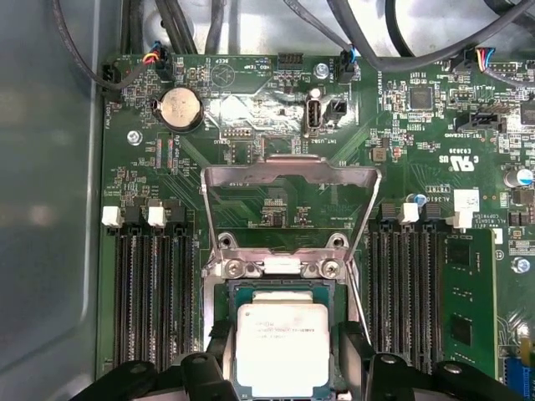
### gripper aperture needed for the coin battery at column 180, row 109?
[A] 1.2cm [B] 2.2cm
B

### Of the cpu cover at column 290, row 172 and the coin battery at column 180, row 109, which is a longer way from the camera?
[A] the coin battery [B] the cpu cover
A

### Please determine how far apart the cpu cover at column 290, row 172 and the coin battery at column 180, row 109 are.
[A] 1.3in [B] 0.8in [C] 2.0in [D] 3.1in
D

